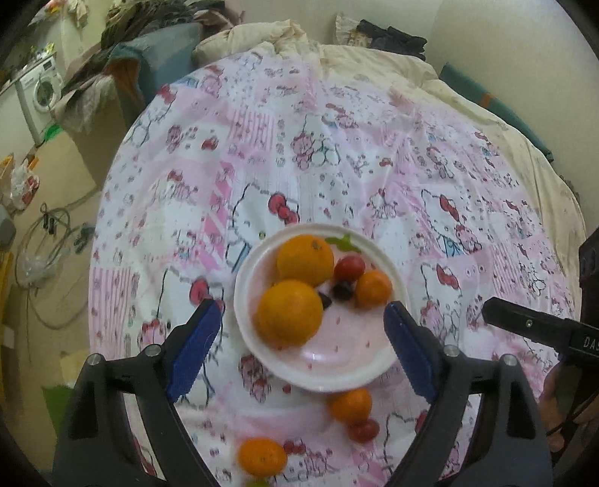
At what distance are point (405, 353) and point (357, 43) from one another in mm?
1538

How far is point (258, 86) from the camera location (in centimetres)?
44.4

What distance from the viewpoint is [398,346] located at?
9.0 cm

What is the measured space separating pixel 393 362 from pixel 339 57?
3.373 feet

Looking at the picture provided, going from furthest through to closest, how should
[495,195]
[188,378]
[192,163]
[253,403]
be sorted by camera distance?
[495,195], [192,163], [253,403], [188,378]

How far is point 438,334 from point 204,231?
315 millimetres

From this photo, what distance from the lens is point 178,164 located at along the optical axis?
0.292 m

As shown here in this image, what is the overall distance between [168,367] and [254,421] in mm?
173

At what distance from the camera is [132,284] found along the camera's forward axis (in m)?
0.214

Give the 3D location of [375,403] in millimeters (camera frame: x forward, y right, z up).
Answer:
(205, 84, -179)

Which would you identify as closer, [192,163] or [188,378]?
[188,378]

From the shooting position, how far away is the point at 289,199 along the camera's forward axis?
32.5 cm

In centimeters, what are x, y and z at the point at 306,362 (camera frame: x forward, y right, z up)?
(21.6, 0.7, -12.2)

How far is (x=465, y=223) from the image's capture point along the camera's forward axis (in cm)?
36.5

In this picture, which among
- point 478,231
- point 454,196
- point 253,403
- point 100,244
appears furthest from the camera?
point 454,196

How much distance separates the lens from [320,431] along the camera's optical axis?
7.16 inches

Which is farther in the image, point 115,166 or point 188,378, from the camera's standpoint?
point 115,166

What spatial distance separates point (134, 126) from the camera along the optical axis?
25.5 centimetres

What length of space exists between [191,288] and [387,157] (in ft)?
1.313

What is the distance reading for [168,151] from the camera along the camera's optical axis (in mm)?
299

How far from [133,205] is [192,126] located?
0.168 m

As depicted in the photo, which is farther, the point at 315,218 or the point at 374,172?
the point at 374,172

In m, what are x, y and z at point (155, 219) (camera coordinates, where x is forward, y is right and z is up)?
(0.246, -0.177, 0.029)
